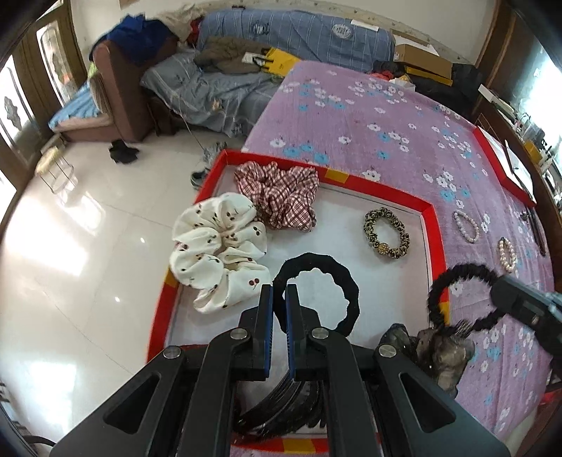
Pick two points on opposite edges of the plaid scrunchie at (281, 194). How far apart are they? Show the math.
Actual span ≈ 7.3 cm
Edge pixels: (239, 192), (314, 198)
Span in the image = √((314 − 239)² + (198 − 192)²) = 75 px
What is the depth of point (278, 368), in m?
0.152
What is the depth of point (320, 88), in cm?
37.6
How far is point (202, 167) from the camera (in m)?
1.256
